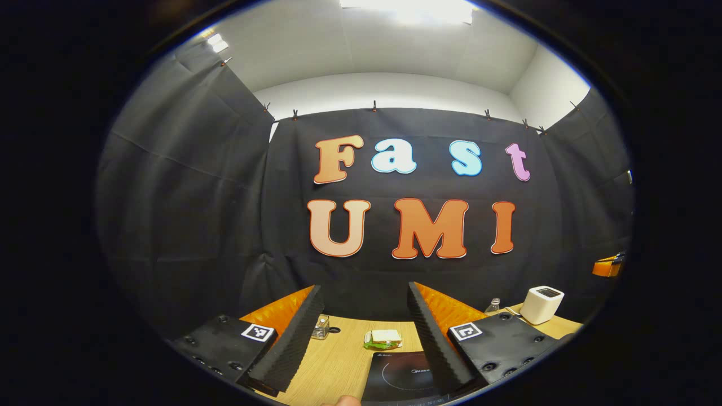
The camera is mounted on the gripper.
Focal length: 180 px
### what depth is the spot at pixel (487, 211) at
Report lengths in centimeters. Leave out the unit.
77.2

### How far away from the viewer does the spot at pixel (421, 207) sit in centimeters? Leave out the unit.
83.9

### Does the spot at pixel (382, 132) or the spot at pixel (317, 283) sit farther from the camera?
spot at pixel (382, 132)

